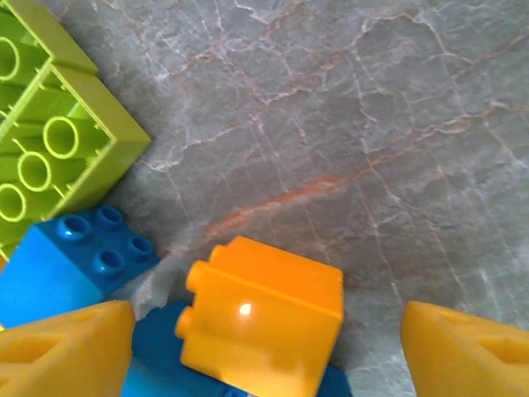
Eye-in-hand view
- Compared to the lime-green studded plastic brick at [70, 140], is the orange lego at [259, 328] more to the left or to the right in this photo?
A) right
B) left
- A)
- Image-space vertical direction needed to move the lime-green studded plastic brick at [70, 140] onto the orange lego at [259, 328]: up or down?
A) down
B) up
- A)
